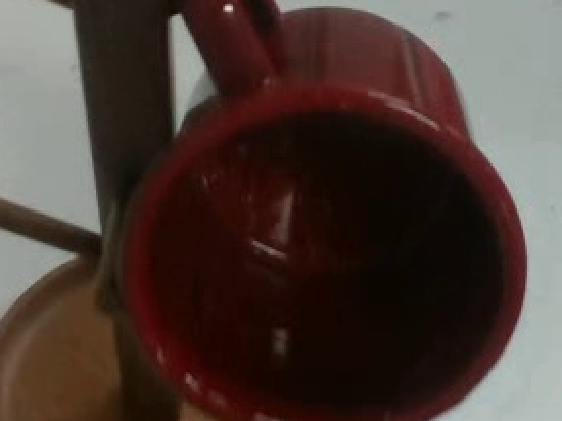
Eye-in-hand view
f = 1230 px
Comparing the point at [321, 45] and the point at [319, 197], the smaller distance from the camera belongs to the point at [321, 45].
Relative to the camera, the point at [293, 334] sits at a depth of 14.5 in.
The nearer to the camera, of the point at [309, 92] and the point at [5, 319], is the point at [309, 92].
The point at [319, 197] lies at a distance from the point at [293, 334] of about 1.8 in.
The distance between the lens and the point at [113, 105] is 12.9 in.
